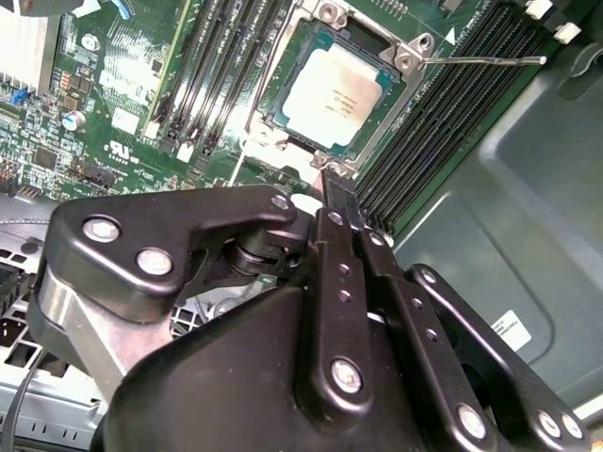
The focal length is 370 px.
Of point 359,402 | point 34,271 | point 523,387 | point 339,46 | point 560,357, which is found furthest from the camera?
point 34,271

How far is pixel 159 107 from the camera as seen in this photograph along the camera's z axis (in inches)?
7.29

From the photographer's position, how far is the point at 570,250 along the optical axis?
0.15 meters

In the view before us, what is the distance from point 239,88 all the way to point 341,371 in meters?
0.17

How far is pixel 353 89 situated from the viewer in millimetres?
193

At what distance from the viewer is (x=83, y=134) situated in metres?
0.21

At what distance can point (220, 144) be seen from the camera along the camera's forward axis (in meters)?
0.22

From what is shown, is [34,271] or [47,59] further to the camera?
[34,271]

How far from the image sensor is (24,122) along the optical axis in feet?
0.68

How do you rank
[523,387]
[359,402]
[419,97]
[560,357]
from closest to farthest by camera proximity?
[359,402] < [523,387] < [560,357] < [419,97]

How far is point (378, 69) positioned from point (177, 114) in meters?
0.11

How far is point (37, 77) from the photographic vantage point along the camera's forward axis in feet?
0.61

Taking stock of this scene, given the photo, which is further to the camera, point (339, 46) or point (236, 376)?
point (339, 46)

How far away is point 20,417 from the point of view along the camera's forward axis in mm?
230

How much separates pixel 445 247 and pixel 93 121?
21.2 cm

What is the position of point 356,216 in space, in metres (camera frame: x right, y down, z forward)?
(0.021, -0.003, 0.141)

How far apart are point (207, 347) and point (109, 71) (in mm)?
185

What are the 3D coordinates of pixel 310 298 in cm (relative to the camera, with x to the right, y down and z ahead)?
(0.2, 1.7, 8.5)

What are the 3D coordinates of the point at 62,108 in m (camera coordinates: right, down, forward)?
(-0.131, -0.064, 0.203)

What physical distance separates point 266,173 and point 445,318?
0.15m

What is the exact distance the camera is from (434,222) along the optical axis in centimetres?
23.1

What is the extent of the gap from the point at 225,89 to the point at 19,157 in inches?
5.26

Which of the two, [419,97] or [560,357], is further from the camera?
[419,97]
